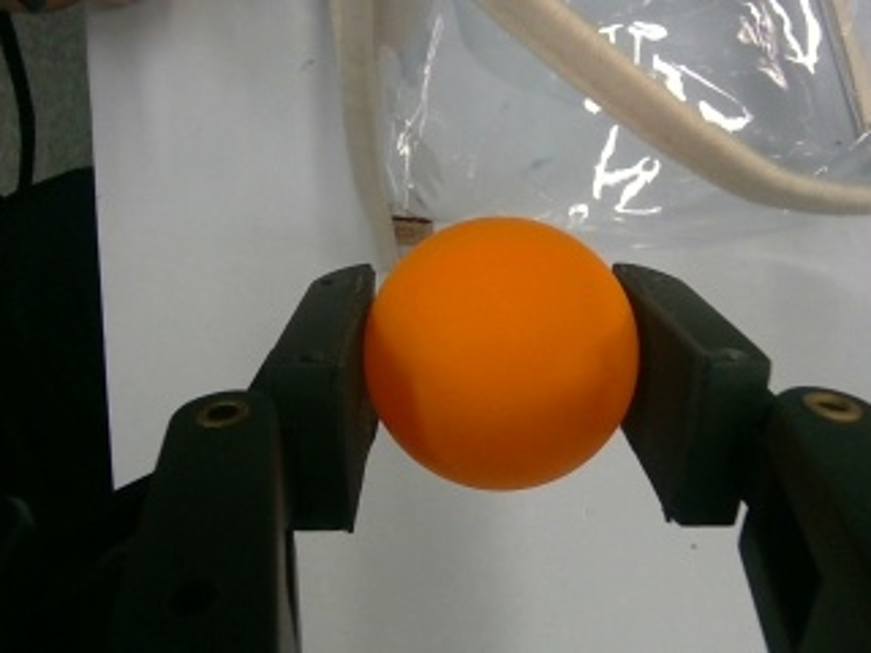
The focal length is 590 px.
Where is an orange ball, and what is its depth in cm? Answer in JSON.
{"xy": [502, 349], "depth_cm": 8.6}
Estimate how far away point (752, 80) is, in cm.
29.1
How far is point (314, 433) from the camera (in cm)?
7.8
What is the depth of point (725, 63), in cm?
29.3
